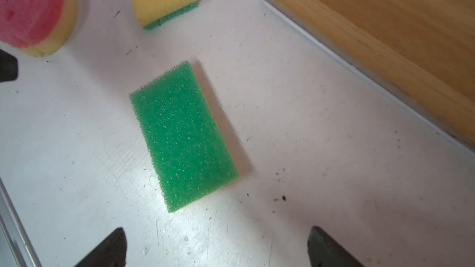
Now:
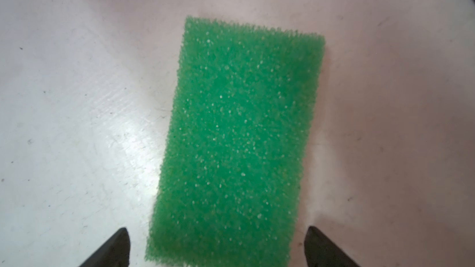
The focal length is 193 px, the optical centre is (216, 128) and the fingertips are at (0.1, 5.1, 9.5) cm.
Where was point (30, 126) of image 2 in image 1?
[72, 154]
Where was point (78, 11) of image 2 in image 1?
[90, 87]
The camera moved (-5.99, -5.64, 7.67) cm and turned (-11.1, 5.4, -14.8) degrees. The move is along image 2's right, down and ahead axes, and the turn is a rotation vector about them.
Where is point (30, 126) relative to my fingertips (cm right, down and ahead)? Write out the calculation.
Match in image 1: (72, 154)
Lens distortion: small
With the camera's turn undone = (72, 154) rotated by (11.1, -5.4, 14.8) degrees = (42, 74)
Shift in y = 74 - 126 = -52 px
Pixels from centre = 74 - 128 = -54 px
Depth = (focal length × move down - pixels from centre × move ahead) / shift = (193 × (-5.64) - (-54) × 7.67) / (-52) = (-1088.52 - (-414.18)) / (-52) = -674.34 / (-52) = 13.0 cm
Right of the camera = (x - centre x) × depth / focal length = (30 - 216) × 13.0 / 193 = -12.5 cm
Down from the camera = (y - centre y) × depth / focal length = (126 - 128) × 13.0 / 193 = -0.1 cm
From the fingertips = (right, down, depth) - fingertips = (-12.5, -0.1, 13.0) - (0.1, 5.1, 9.5) = (-12.6, -5.2, 3.5) cm
Between the fingers? no
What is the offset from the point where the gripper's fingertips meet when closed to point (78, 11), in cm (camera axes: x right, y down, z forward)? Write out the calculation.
Match in image 1: (90, 87)
Lens distortion: small
With the camera's turn undone = (90, 87) rotated by (11.1, -5.4, 14.8) degrees = (73, 2)
Shift in y = 2 - 11 = -9 px, too small to triangulate
Depth by eye ≈ 12.2 cm
Right of the camera ≈ -8.7 cm
Down from the camera ≈ -6.9 cm
From the fingertips = (right, down, depth) - fingertips = (-8.7, -6.9, 12.2) - (0.1, 5.1, 9.5) = (-8.8, -12.0, 2.7) cm
Between the fingers? no
